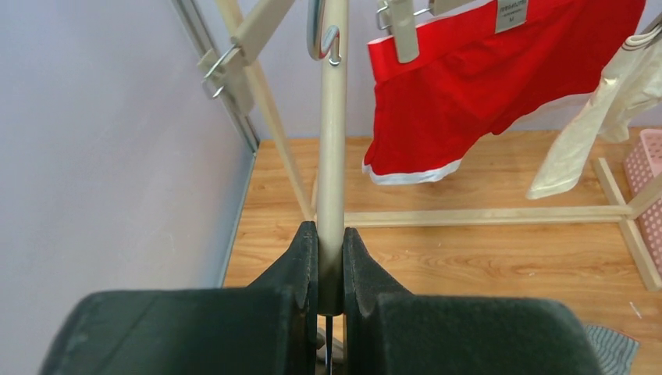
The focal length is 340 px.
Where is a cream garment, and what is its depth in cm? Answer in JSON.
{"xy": [555, 175], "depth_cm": 38.6}
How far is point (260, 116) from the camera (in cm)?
81.7
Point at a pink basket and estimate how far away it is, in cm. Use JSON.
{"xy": [644, 158], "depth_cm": 62.0}
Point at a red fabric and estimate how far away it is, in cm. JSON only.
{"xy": [483, 76], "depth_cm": 37.0}
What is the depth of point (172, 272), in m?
0.563
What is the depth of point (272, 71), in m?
0.708
